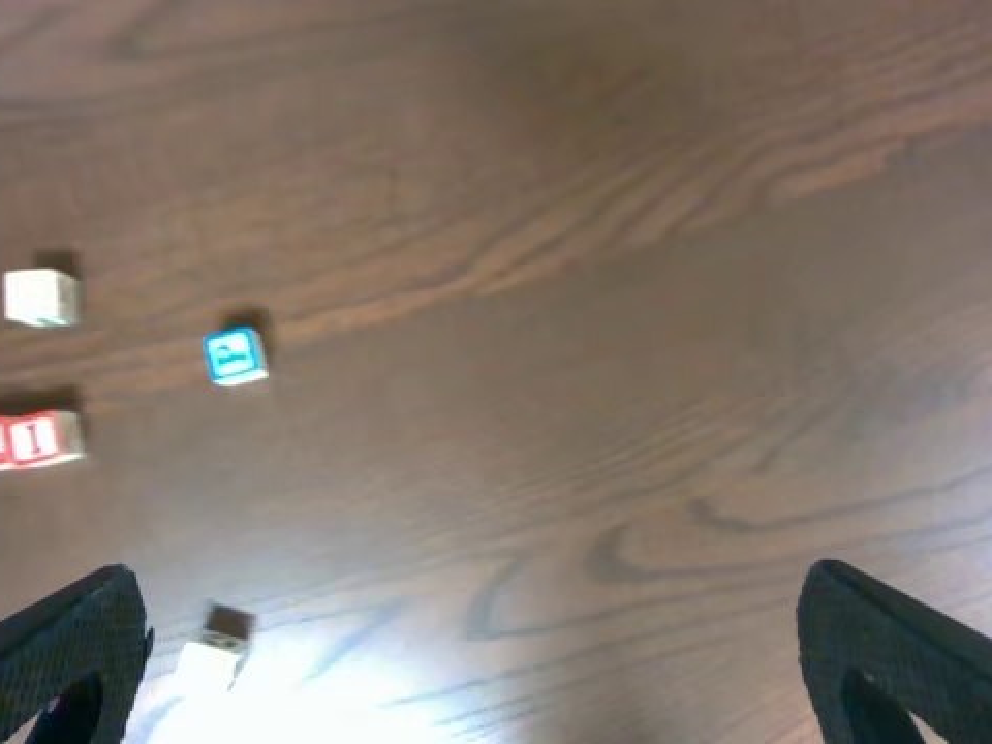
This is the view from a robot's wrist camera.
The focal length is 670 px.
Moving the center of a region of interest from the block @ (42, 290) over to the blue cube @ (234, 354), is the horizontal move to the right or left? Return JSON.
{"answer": "right"}
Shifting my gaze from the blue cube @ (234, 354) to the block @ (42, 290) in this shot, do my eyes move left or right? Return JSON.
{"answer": "left"}
